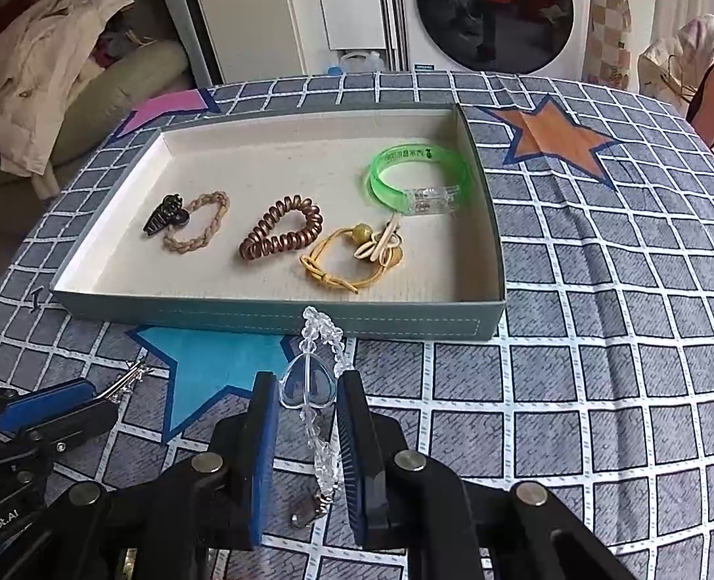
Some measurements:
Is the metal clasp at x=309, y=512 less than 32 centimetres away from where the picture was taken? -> Yes.
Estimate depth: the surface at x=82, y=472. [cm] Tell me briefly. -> The surface at x=82, y=472 sits 17.7 centimetres from the camera.
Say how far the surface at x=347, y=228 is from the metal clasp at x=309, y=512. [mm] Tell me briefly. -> The distance from the surface at x=347, y=228 to the metal clasp at x=309, y=512 is 174 millimetres.
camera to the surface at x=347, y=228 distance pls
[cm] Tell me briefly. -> Seen from the camera, the surface at x=347, y=228 lies at a depth of 26.5 centimetres.
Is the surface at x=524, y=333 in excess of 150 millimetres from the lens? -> Yes.
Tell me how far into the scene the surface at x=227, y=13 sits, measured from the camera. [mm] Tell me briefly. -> The surface at x=227, y=13 appears at a camera distance of 855 millimetres.
